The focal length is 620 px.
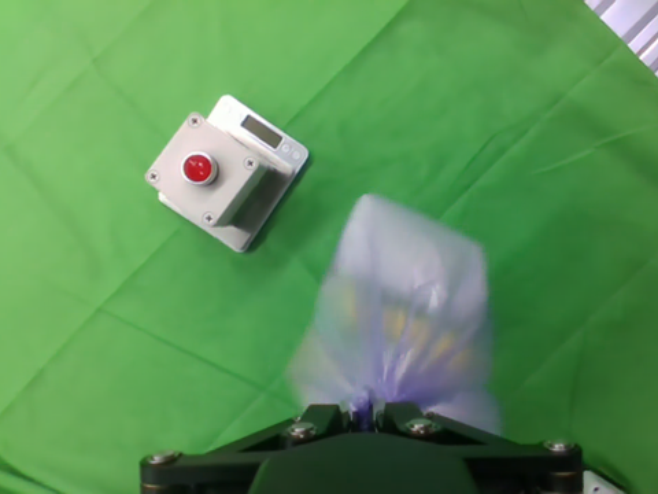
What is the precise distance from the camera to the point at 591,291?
2.020 ft

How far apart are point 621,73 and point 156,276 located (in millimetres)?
515

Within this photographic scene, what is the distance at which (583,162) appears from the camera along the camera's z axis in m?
0.610

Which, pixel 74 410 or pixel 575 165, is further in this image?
pixel 74 410

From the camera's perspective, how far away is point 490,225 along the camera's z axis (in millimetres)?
623

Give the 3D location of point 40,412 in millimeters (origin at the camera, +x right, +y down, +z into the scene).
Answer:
(-301, 173, 678)

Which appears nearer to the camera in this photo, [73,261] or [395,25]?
[395,25]

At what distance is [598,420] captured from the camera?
24.42 inches

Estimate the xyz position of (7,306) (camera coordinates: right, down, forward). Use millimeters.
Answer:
(-334, 62, 676)

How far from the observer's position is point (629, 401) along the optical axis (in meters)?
0.616

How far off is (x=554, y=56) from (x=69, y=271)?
54.3 centimetres

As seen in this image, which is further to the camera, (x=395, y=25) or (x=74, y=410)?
(x=74, y=410)

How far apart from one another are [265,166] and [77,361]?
0.981ft

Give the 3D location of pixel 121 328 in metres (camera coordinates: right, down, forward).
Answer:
(-0.215, 0.085, 0.665)

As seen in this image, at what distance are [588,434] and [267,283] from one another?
364 mm

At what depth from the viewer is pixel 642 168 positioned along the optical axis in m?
0.604

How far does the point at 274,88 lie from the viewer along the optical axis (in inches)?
25.12

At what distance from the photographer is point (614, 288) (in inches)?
24.14

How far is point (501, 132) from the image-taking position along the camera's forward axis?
61.7 centimetres

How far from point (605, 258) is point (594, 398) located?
0.144m

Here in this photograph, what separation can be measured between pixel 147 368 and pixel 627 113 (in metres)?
0.556
